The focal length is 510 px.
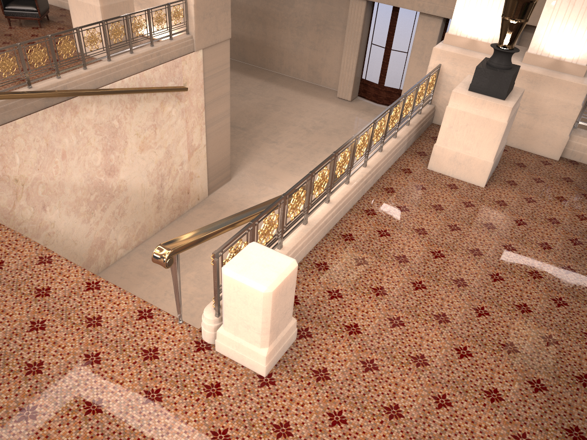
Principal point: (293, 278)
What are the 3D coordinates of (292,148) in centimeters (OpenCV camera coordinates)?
(-4, -321, 1253)

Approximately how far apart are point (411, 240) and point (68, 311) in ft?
10.4

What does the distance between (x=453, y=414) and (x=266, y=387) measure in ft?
4.32

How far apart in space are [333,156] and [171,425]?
8.77 feet

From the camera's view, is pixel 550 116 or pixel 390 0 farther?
pixel 390 0

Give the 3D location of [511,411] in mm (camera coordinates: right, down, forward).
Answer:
(1536, 945, 3566)

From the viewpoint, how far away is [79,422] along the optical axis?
128 inches

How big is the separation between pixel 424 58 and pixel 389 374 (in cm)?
1192

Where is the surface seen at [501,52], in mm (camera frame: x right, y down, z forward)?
(2174, -2348, 5268)

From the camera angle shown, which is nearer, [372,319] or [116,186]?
[372,319]

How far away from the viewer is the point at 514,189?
591 cm

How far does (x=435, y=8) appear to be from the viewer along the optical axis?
40.5ft

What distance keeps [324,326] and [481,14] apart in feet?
15.9

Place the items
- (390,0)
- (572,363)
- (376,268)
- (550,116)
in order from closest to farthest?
(572,363)
(376,268)
(550,116)
(390,0)

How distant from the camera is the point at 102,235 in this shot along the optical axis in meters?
8.34

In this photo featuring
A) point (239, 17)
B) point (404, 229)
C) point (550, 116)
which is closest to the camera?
point (404, 229)

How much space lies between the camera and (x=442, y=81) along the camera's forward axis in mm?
6756

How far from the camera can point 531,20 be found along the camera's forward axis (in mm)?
11482

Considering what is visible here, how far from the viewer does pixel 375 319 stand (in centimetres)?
413

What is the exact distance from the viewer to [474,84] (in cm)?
546

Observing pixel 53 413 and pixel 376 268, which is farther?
pixel 376 268

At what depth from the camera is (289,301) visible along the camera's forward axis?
3502 mm

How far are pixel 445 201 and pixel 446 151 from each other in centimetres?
69
